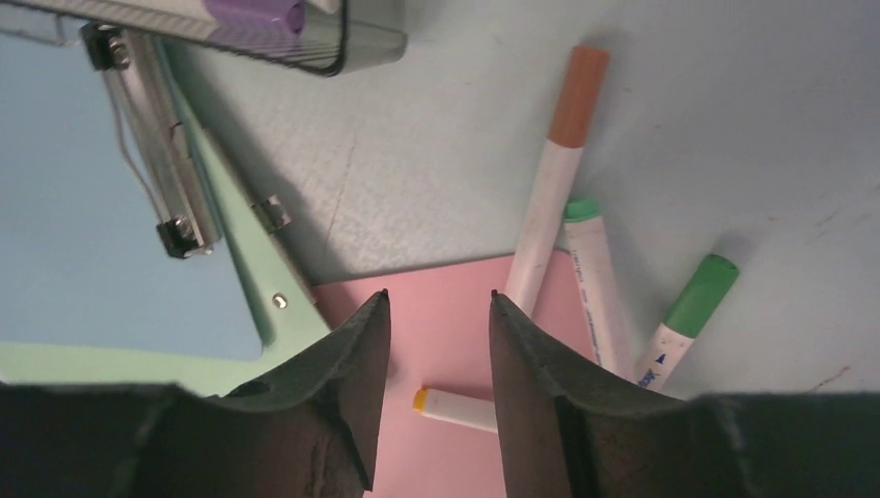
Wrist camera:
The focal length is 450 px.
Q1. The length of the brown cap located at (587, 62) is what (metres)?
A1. 0.030m

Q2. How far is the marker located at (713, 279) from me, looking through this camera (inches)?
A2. 6.1in

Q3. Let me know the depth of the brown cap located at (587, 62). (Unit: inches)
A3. 5.3in

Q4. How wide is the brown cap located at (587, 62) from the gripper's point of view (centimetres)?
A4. 1.1cm

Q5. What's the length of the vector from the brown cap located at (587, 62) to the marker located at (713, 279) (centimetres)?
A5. 8.6cm

